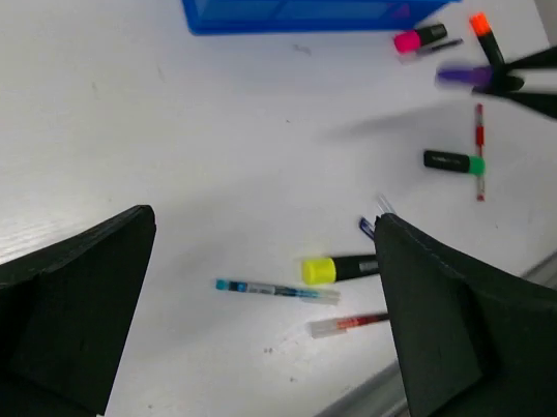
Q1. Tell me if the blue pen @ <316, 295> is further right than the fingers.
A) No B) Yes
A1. B

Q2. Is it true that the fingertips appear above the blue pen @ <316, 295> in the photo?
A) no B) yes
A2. B

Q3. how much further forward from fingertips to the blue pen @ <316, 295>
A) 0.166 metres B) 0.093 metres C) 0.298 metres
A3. B

